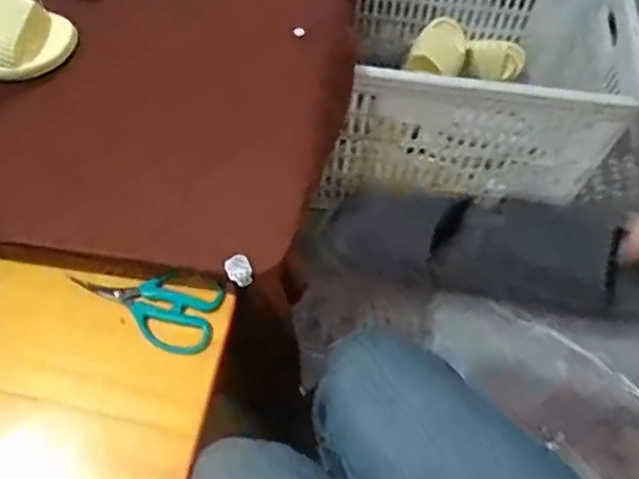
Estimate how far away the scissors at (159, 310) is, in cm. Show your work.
Edges: (72, 277), (212, 314)
Physical span across the line of sight: about 14.7 cm
Apparent span = sqrt((212 - 72)^2 + (314 - 277)^2) = 145 px
Focal length: about 600 px
Depth = focal length * physical span / apparent span = 600 * 14.7 / 145 = 60.8 cm
